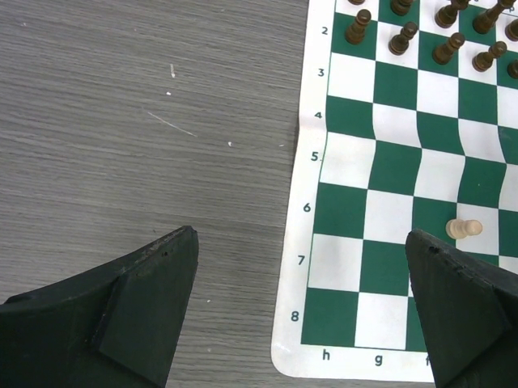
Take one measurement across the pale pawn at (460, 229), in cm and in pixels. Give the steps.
Real size ≈ 2.4 cm
Edges: (446, 229), (481, 229)
Size in pixels = 481 − 446 = 35 px
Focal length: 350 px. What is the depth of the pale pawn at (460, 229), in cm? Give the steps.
Depth = focal length × real size / size in pixels = 350 × 2.4 / 35 = 24.0 cm
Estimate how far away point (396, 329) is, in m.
0.24
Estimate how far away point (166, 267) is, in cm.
11.6
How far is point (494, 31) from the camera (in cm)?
30.8
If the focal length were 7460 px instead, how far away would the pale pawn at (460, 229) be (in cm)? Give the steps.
Depth = focal length × real size / size in pixels = 7460 × 2.4 / 35 = 511.5 cm
